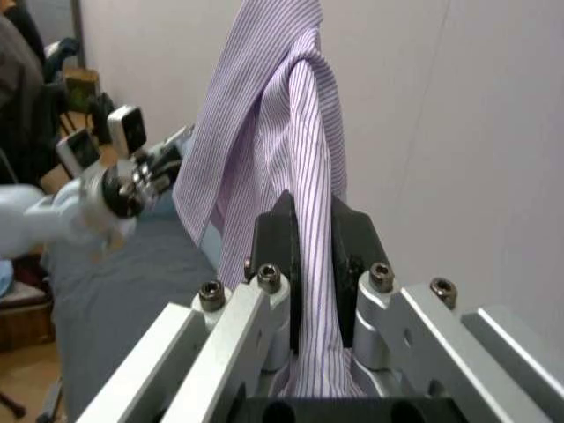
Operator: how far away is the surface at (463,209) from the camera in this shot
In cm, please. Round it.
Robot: 62 centimetres
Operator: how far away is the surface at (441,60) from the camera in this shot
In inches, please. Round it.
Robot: 25 inches
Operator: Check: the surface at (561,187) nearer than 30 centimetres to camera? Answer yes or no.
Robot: No
